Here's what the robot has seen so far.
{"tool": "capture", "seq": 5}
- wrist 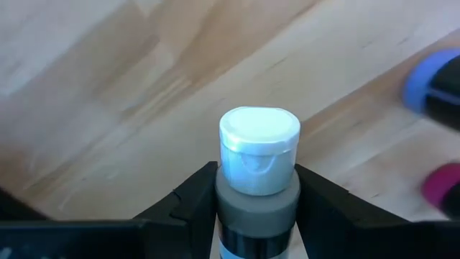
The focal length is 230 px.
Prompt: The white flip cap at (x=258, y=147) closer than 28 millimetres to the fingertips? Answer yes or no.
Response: no

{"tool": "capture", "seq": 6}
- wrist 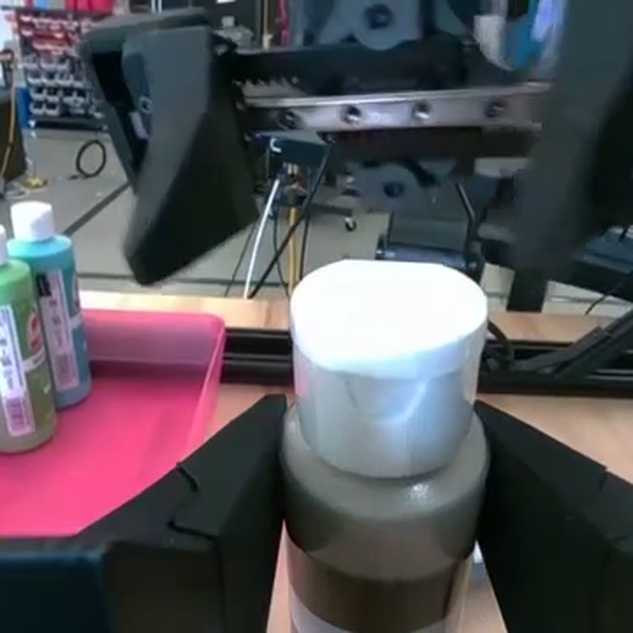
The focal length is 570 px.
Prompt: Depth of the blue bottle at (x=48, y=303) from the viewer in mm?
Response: about 420 millimetres

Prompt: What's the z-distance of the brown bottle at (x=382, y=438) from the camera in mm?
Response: about 73 millimetres

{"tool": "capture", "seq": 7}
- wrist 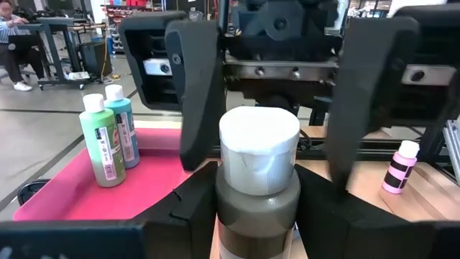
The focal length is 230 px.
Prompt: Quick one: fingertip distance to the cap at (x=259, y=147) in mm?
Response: about 45 millimetres

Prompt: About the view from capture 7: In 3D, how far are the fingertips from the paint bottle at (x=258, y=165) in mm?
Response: about 39 millimetres

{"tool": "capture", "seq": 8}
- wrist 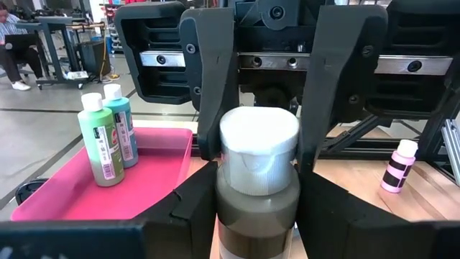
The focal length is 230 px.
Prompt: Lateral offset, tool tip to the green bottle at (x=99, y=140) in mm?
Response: left 224 millimetres

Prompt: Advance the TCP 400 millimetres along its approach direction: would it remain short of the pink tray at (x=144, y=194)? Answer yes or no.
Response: no

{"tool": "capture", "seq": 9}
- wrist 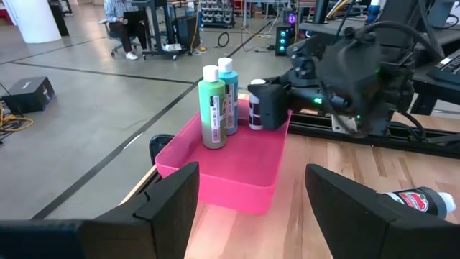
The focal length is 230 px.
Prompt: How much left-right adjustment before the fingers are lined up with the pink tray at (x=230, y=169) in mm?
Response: left 14 millimetres

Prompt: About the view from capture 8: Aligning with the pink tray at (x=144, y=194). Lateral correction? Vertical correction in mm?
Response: left 164 millimetres, down 185 millimetres

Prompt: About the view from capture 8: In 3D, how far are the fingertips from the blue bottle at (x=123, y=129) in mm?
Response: about 382 millimetres

